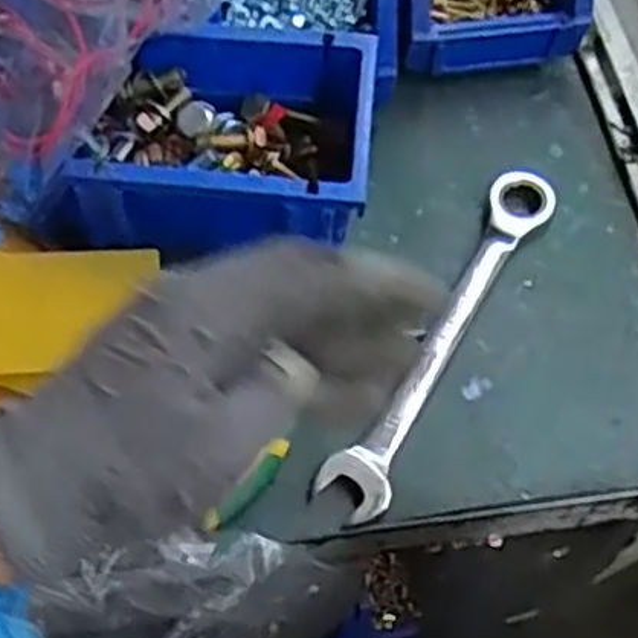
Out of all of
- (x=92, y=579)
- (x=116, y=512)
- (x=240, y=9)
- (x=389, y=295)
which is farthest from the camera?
(x=240, y=9)

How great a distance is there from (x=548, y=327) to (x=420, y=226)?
0.280 ft

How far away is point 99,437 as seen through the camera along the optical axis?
0.262m

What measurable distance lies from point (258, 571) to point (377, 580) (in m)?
0.392

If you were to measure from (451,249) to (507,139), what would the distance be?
8.3cm

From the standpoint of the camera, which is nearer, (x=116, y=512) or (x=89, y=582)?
(x=116, y=512)

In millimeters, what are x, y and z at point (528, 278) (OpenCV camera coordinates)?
(106, -20, 509)

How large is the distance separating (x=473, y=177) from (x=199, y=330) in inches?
12.04

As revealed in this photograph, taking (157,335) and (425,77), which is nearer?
(157,335)

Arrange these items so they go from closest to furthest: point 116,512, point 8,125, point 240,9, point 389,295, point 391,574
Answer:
point 116,512 < point 389,295 < point 8,125 < point 240,9 < point 391,574

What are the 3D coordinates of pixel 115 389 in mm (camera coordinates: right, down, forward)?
(-54, 19, 262)

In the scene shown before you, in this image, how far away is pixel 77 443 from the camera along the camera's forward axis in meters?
0.261

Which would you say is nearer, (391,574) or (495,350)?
(495,350)

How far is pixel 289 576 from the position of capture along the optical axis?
45.3cm

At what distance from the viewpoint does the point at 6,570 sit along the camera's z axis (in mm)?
267

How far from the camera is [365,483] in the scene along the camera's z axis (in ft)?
1.458

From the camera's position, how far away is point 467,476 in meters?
0.456

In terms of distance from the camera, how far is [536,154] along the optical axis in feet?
1.825

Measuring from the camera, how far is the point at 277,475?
448 millimetres

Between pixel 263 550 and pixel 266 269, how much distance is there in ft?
0.583

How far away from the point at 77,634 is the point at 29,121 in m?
0.247

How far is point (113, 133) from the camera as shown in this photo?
1.665ft

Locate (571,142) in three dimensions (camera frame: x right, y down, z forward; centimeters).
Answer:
(13.7, -9.6, 55.5)
